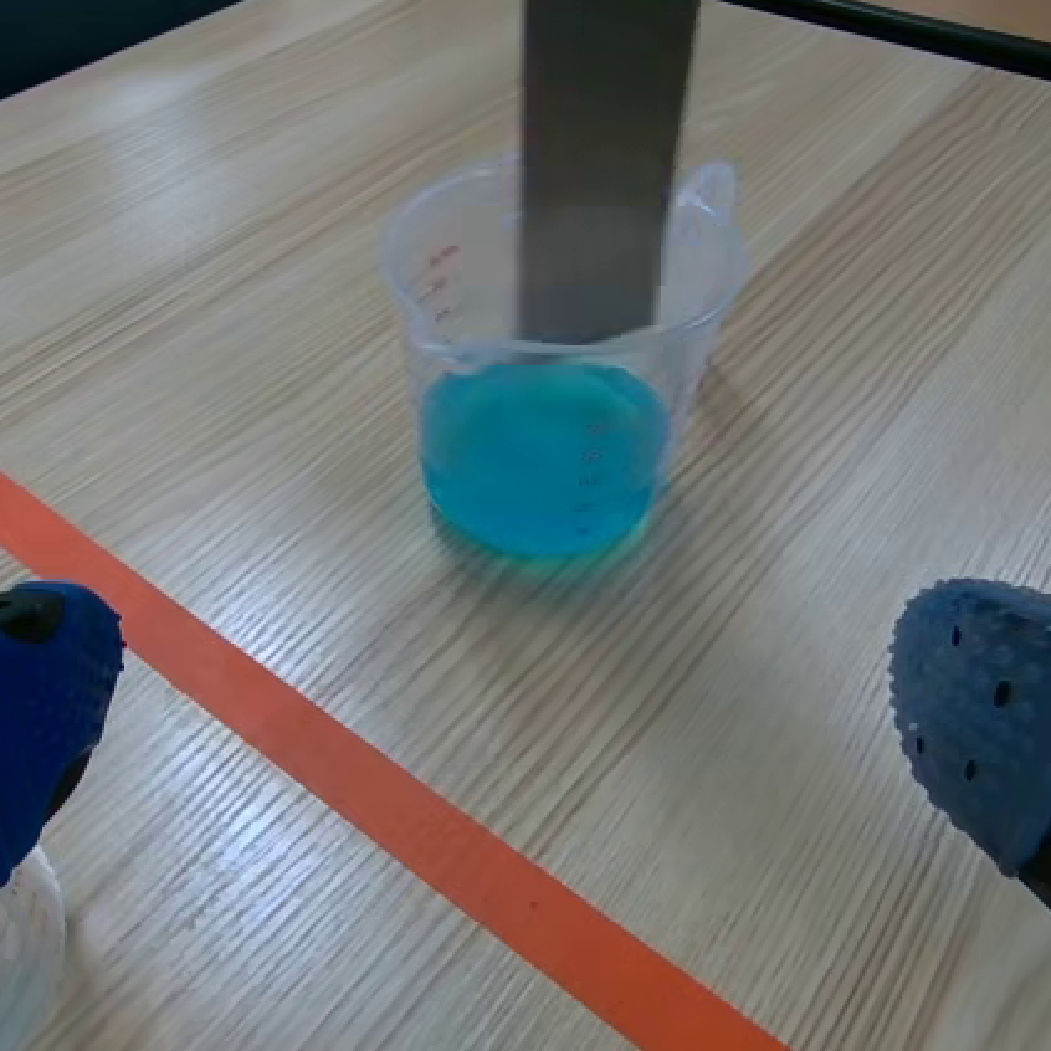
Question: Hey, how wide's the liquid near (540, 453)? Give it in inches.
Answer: It measures about 2.6 in.

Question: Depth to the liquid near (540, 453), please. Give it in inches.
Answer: It's about 10.2 in away.

